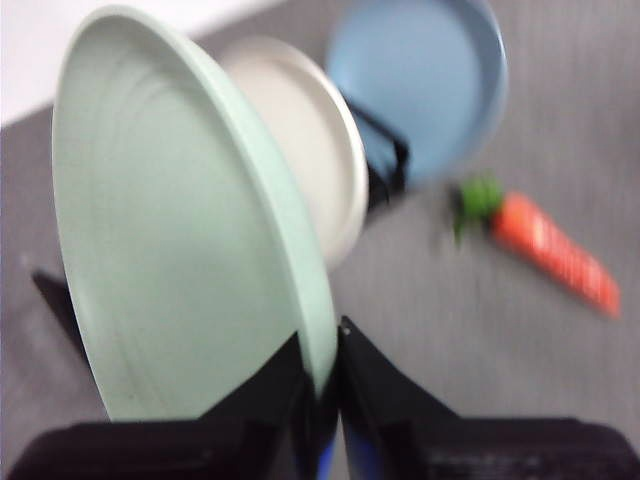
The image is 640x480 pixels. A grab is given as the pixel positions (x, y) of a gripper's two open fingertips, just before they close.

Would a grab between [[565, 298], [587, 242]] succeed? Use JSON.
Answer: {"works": false, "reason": "off_balance"}

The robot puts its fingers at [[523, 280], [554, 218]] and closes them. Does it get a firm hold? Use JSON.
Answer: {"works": true}

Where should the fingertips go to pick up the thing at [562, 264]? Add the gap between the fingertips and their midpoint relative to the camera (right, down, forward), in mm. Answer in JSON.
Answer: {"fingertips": [[503, 266], [543, 212]], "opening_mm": 78, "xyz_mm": [192, -2, 446]}

